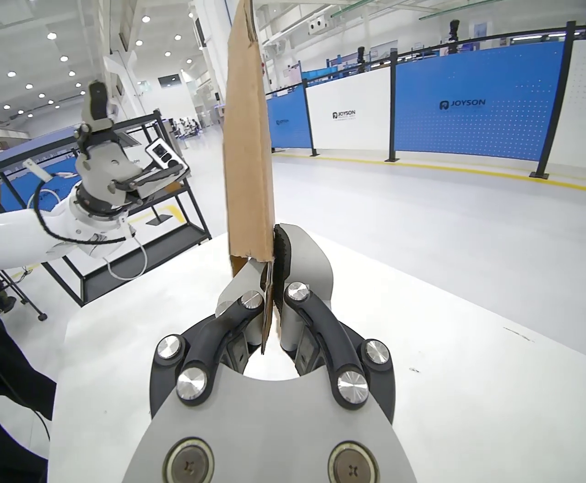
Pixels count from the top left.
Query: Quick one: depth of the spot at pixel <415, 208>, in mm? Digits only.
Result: 1795
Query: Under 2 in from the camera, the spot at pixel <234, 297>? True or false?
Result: False
